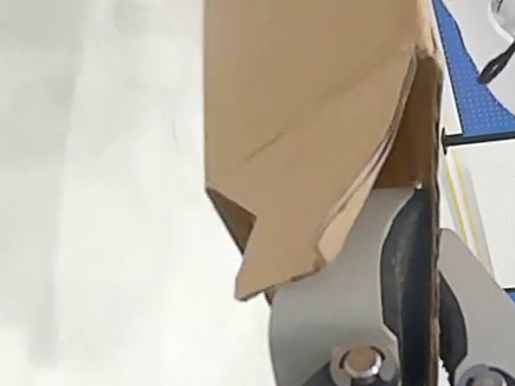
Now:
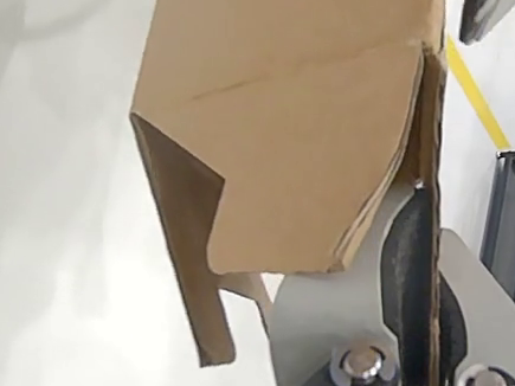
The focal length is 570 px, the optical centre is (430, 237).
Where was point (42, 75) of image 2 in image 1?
[86, 223]
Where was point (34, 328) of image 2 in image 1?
out of view
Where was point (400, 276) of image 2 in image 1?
on the gripper
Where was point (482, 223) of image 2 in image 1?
out of view
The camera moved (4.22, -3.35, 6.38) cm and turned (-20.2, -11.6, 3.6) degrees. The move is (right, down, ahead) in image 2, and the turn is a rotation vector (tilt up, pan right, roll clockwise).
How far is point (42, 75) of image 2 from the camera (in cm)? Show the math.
Match in image 1: (86, 223)
Lens distortion: too large to triangulate
Estimated depth: about 22.7 cm
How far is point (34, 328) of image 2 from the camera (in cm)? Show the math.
Match in image 1: out of view, so can't triangulate
Estimated depth: about 22.5 cm
